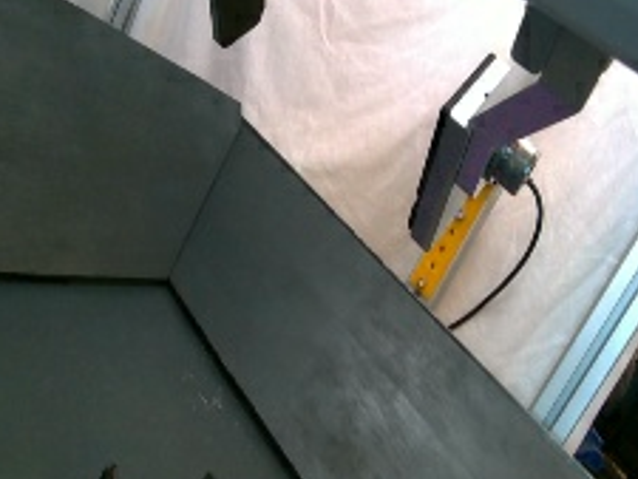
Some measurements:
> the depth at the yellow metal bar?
Estimated at 56 centimetres.
